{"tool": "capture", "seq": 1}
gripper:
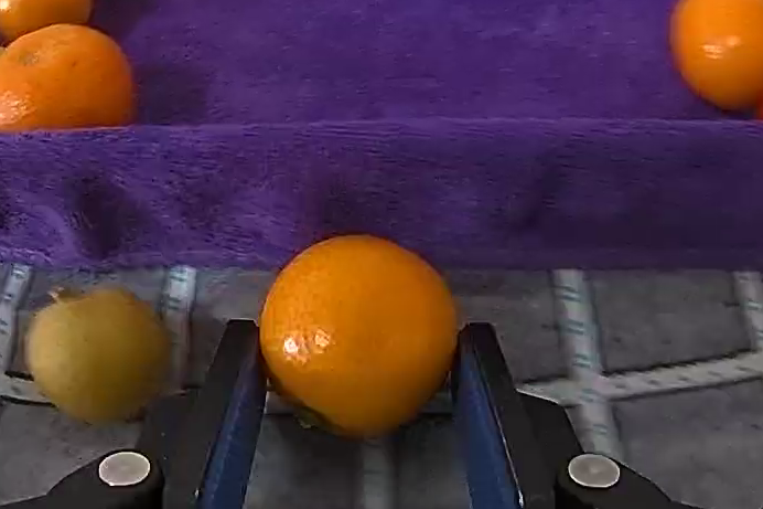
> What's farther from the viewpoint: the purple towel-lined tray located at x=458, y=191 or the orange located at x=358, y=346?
Checking the purple towel-lined tray located at x=458, y=191 against the orange located at x=358, y=346, the farther from the camera turns out to be the purple towel-lined tray.
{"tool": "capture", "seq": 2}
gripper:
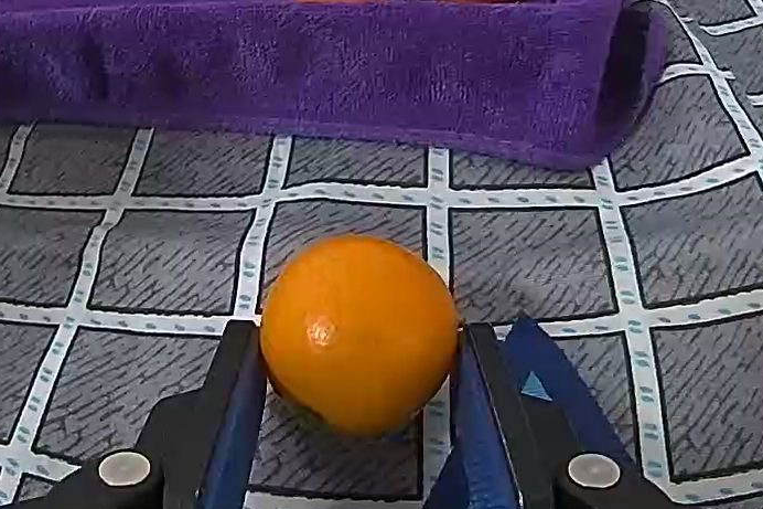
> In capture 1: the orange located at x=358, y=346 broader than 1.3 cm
Yes
